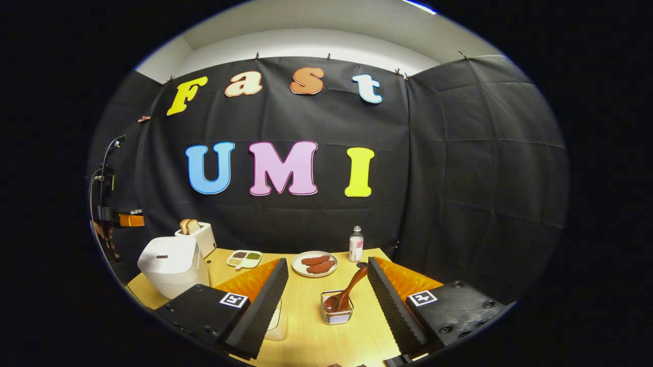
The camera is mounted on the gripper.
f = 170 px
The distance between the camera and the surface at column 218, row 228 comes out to 74.5 cm.
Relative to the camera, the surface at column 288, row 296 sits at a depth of 42.0 cm.
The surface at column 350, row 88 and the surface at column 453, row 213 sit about 103.3 cm from each other.
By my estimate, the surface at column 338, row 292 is 44.9 cm from the camera.
